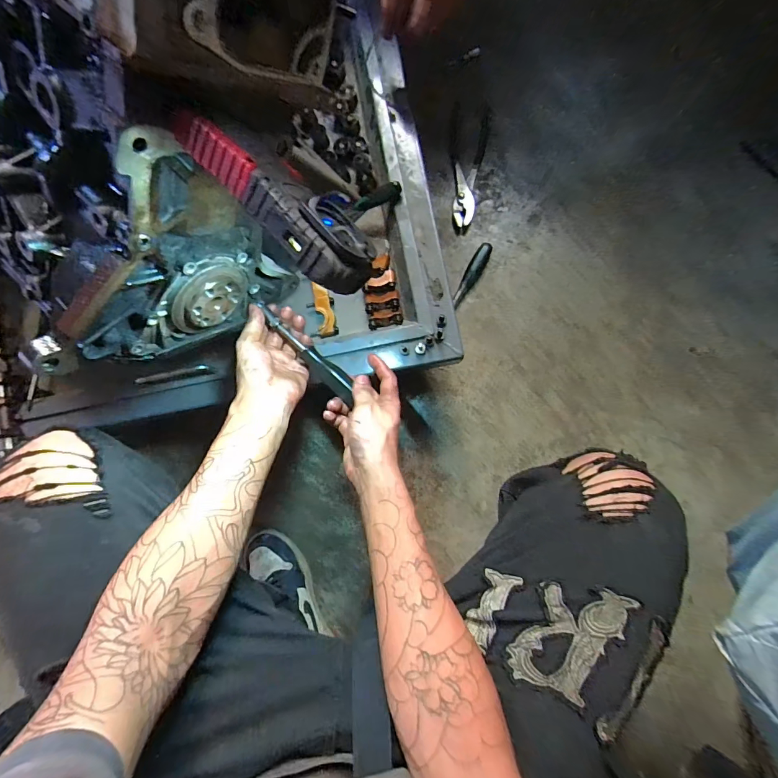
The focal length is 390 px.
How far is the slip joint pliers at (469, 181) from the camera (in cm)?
70.2
